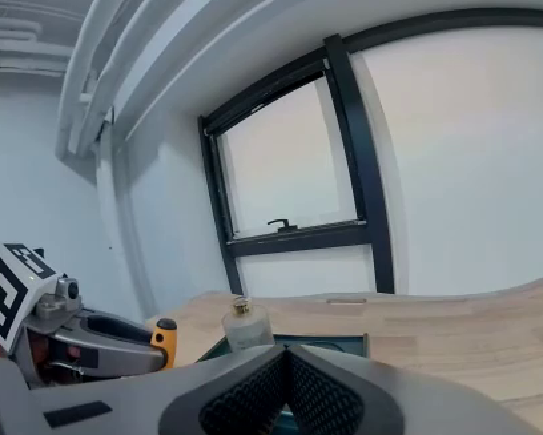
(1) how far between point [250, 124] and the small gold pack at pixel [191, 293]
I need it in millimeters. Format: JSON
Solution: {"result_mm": null}
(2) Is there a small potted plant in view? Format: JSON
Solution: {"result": false}
(3) Does this frame include the orange handle? Format: JSON
Solution: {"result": true}
